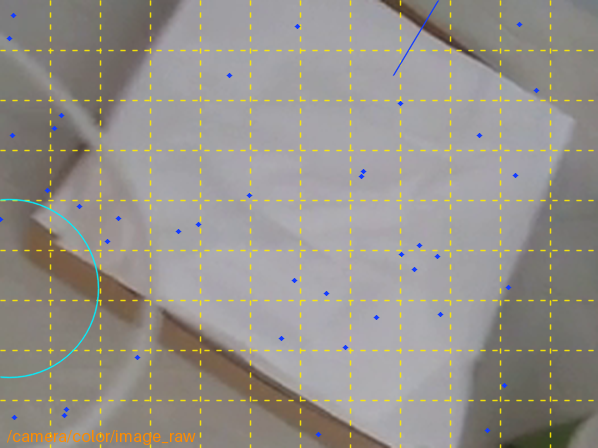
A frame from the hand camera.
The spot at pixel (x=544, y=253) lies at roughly 0.531 metres from the camera.
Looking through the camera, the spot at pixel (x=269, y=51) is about 0.432 metres away.
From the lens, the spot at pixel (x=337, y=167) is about 0.426 metres away.
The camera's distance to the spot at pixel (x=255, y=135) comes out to 0.416 metres.
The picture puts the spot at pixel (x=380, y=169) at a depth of 0.433 metres.
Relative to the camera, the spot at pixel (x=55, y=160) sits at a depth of 0.443 metres.
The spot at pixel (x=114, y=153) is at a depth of 0.380 metres.
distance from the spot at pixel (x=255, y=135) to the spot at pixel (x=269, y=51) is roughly 0.046 metres
